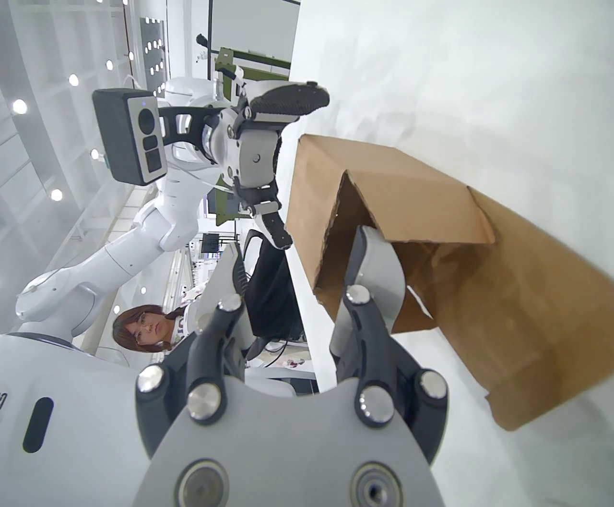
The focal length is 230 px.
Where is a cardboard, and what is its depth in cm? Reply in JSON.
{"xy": [525, 312], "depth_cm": 9.7}
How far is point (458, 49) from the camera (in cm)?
12.8
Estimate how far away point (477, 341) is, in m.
0.119
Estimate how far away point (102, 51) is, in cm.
459.0
